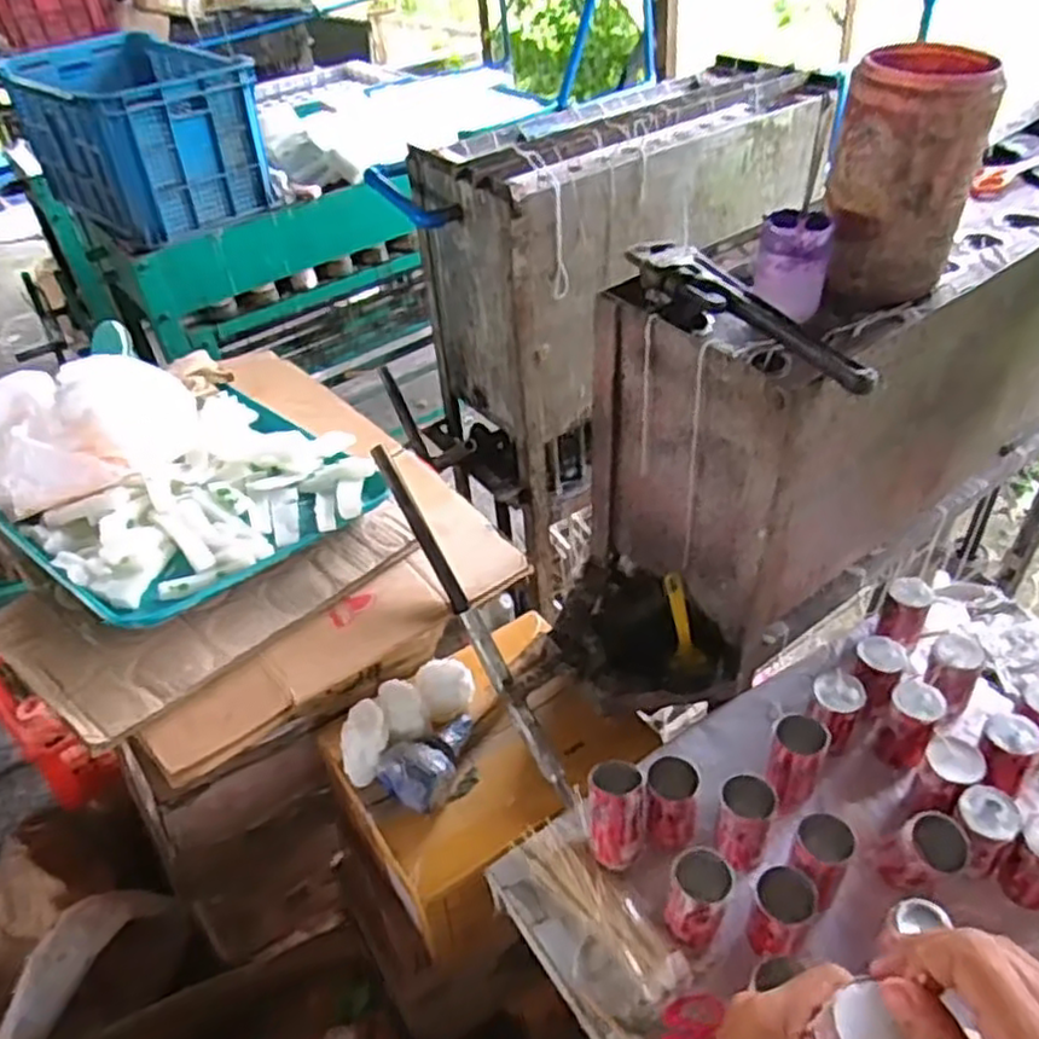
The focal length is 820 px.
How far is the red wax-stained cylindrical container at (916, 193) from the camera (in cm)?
82.6
